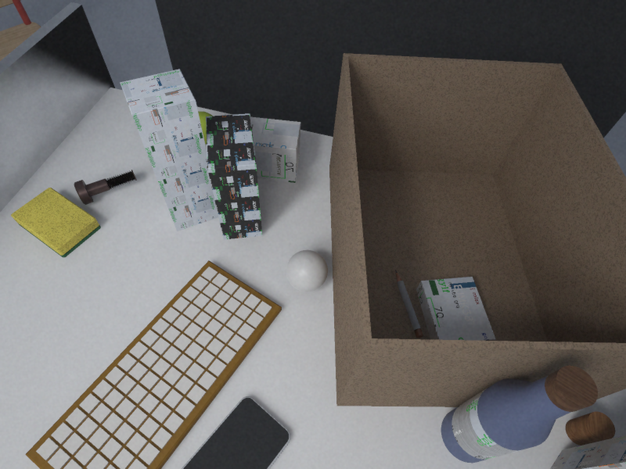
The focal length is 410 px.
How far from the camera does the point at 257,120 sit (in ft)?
2.216

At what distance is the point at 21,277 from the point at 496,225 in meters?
0.723

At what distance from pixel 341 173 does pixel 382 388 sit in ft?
0.860

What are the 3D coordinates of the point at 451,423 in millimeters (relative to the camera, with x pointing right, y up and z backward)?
(157, -214, -468)

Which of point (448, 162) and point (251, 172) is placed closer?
point (251, 172)

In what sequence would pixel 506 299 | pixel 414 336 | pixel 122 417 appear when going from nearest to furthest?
pixel 122 417
pixel 414 336
pixel 506 299

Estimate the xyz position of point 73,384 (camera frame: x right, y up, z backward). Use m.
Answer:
(-0.294, -0.185, -0.507)

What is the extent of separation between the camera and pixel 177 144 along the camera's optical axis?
511mm

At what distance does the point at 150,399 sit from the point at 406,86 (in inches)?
20.85

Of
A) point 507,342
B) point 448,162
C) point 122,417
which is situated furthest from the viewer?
point 448,162

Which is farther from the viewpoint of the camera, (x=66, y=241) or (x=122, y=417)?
(x=66, y=241)

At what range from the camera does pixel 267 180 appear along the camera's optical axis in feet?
2.328

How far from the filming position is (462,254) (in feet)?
2.105

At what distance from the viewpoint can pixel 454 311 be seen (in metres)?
0.555

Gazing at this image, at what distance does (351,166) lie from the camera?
437mm

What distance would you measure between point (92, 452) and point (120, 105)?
1.999ft

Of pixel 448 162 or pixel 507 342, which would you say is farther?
pixel 448 162

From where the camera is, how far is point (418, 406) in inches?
20.24

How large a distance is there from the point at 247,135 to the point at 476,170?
16.65 inches

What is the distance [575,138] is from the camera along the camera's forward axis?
52.3cm

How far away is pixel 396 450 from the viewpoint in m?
0.485

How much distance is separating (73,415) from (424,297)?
456mm

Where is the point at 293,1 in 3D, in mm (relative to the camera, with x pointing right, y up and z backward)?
(-40, 481, -853)
